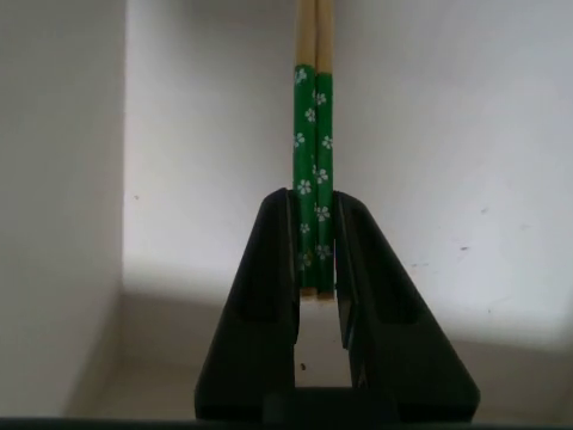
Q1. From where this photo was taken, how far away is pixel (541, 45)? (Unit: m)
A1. About 0.212 meters

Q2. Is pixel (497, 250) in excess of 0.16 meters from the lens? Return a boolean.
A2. True

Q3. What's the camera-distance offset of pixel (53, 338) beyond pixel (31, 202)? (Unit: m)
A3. About 0.032 meters

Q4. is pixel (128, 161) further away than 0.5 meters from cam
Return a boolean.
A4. False

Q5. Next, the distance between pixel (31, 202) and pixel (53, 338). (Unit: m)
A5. About 0.072 meters

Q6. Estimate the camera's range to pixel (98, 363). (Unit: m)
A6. About 0.238 meters

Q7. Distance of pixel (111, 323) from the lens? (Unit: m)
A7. About 0.251 meters

